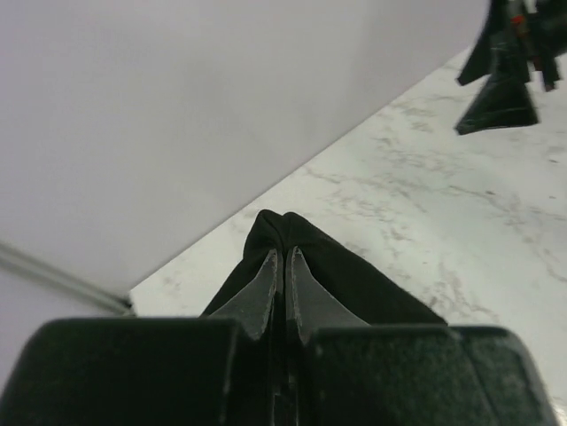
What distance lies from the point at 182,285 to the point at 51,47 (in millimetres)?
475

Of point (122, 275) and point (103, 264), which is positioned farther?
point (122, 275)

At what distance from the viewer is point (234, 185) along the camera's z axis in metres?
0.74

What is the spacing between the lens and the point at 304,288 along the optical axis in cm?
10.2

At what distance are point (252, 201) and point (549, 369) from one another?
1.965ft

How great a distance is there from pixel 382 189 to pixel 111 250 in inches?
21.77

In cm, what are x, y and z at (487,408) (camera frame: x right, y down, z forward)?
(1.7, 1.7, 2.9)

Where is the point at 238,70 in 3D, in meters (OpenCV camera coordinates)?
(-0.083, -0.238, 0.573)

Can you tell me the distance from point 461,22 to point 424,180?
1.301ft

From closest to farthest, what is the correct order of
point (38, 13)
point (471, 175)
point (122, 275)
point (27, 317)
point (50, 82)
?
1. point (38, 13)
2. point (50, 82)
3. point (27, 317)
4. point (471, 175)
5. point (122, 275)

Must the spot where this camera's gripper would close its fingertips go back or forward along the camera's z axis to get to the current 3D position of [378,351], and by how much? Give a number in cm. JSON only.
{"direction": "back", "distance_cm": 11.7}

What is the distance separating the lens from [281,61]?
60.5 cm

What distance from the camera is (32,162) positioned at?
0.49 meters

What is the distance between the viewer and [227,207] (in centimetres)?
76.9

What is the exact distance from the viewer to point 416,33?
28.76 inches

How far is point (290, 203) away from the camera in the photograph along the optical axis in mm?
759

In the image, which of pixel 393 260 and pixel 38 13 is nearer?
pixel 38 13

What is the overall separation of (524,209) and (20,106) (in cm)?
79.1

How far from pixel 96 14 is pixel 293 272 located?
0.47m

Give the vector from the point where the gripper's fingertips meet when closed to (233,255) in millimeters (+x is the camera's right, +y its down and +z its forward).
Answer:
(-114, 67, 583)

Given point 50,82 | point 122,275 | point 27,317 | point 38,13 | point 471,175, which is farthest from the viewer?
point 122,275

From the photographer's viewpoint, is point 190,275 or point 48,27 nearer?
point 48,27

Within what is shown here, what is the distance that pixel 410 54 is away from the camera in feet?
2.50

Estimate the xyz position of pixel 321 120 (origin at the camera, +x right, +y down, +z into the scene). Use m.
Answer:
(0.070, -0.202, 0.748)

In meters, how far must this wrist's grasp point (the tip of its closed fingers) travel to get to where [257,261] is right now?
0.01

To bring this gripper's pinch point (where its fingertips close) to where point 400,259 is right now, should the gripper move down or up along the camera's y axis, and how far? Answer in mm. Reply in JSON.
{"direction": "down", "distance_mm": 63}

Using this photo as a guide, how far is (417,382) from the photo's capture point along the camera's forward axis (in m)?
0.03
